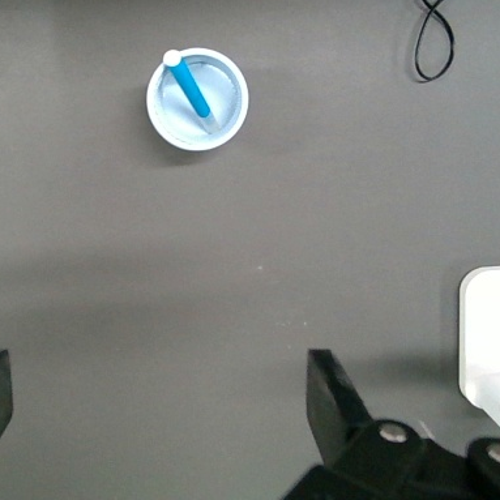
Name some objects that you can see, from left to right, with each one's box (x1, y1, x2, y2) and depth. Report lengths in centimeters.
- white round container: [146, 48, 248, 151], 51.6 cm
- blue marker: [163, 50, 221, 133], 43.0 cm

